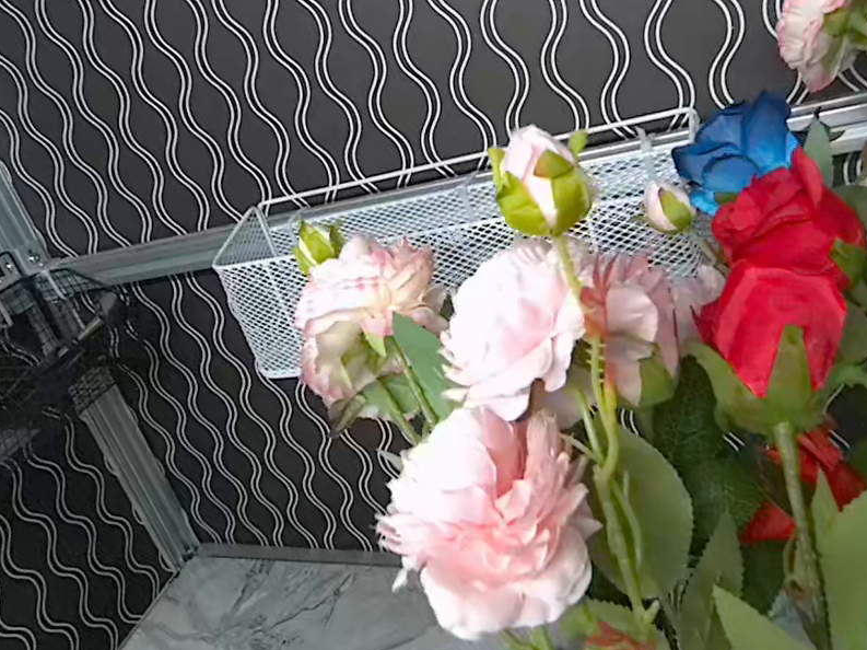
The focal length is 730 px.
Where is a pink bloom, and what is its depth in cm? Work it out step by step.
Pixel: (489, 523)
Endpoints: (390, 551), (587, 491)
Size in the image = sqrt((587 - 390)^2 + (551 - 491)^2) = 206 px
Real size: about 6.7 cm
Depth = focal length * real size / size in the image = 730 * 6.7 / 206 = 23.7 cm
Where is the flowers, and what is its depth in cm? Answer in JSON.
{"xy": [778, 277], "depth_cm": 28.1}
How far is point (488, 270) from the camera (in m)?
0.244
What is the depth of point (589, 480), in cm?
26.4
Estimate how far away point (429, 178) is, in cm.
66.8
